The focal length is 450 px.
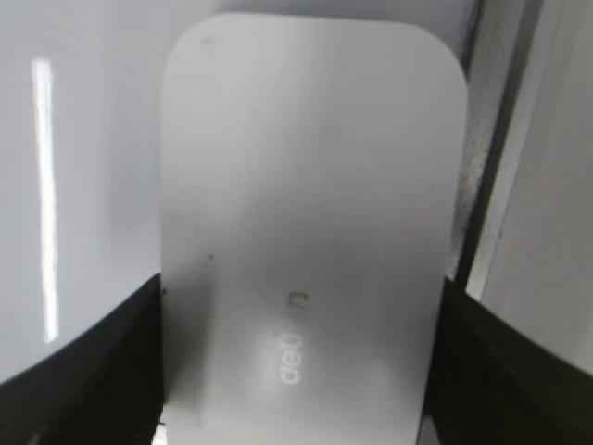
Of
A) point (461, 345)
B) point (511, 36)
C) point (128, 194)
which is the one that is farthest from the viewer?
point (128, 194)

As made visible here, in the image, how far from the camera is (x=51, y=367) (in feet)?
0.247

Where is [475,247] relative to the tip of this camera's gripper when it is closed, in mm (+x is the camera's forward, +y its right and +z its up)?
(8, 51, 14)

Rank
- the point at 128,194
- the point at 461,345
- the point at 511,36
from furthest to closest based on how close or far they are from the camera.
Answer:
the point at 128,194 → the point at 511,36 → the point at 461,345

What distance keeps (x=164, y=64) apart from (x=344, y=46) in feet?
0.192

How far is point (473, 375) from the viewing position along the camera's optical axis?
8.5cm

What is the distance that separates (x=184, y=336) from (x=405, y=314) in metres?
0.049

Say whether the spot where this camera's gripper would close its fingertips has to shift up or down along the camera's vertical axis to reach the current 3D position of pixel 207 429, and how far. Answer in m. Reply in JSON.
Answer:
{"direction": "down", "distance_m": 0.026}

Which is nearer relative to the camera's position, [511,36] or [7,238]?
[511,36]

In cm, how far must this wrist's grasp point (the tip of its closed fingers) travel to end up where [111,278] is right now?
6.2

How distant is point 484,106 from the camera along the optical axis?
11.5 cm

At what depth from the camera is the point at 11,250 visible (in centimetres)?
14.6

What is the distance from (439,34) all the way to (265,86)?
1.94 inches

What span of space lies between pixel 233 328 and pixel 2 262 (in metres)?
0.093

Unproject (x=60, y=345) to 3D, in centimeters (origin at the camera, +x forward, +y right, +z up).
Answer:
(15.3, -7.9, -4.7)

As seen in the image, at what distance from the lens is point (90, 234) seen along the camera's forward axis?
0.141m

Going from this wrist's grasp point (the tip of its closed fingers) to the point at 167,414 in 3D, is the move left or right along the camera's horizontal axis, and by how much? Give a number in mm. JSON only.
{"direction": "left", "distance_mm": 29}

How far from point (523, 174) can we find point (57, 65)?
0.134 meters

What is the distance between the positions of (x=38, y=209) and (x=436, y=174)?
119 mm

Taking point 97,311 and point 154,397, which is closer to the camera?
point 154,397

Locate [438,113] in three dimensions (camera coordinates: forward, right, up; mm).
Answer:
(91, 28, 18)

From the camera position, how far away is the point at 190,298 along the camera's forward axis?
0.329ft

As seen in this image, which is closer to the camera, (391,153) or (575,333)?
(391,153)

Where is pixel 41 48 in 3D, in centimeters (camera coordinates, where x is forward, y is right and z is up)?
(12.8, -7.2, 4.4)

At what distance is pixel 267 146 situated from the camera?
9.4cm

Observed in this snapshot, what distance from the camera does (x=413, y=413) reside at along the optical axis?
10.1 centimetres

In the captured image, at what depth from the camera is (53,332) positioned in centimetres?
15.2
